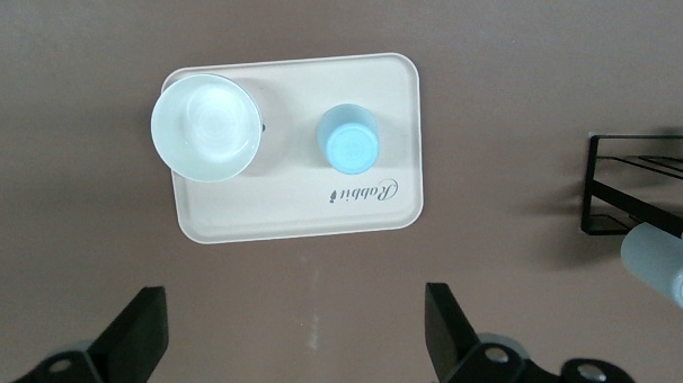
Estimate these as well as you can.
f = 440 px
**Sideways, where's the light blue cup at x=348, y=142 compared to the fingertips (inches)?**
right 1.3

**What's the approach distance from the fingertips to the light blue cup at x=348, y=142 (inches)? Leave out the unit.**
11.4

